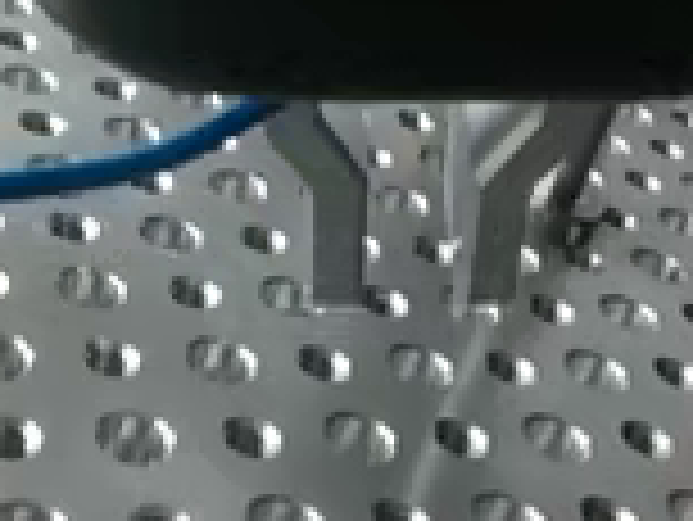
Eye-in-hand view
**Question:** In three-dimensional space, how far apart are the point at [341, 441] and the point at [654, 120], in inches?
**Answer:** about 5.7 inches

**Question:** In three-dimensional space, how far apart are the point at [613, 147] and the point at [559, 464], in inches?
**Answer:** about 4.3 inches

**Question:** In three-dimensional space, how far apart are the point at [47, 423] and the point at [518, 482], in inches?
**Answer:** about 2.3 inches

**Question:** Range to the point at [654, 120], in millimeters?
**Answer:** about 286 millimeters

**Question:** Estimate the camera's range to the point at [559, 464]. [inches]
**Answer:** about 6.9 inches

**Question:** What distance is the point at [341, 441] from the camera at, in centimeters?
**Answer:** about 16.7 centimeters

